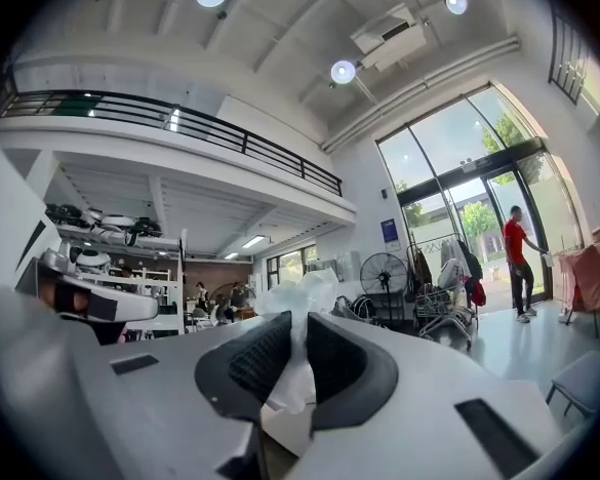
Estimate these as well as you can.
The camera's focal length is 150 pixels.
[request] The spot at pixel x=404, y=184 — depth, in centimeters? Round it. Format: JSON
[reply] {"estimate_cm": 303}
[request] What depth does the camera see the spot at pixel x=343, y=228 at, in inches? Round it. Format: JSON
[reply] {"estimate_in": 156}
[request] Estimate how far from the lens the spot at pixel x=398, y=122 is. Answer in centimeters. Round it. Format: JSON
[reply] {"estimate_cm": 299}
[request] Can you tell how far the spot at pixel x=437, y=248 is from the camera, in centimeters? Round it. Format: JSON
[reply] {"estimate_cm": 240}
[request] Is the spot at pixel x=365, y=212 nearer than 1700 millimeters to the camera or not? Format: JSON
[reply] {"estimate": false}
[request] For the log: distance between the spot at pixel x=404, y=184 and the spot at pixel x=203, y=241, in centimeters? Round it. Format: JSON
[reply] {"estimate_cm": 609}
